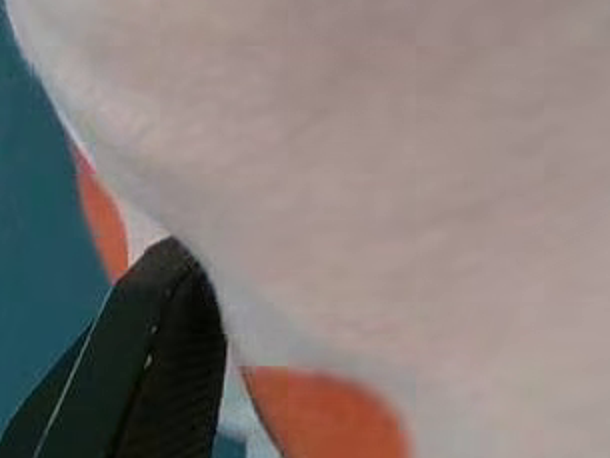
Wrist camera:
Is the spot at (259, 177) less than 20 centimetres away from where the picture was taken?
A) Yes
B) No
A
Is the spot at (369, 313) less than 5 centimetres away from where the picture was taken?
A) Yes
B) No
B
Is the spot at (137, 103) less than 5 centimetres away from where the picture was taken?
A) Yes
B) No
B
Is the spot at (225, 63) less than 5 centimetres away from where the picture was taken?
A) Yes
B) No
B
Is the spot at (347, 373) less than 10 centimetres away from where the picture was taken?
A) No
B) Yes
B
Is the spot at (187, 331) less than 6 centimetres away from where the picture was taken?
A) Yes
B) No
B
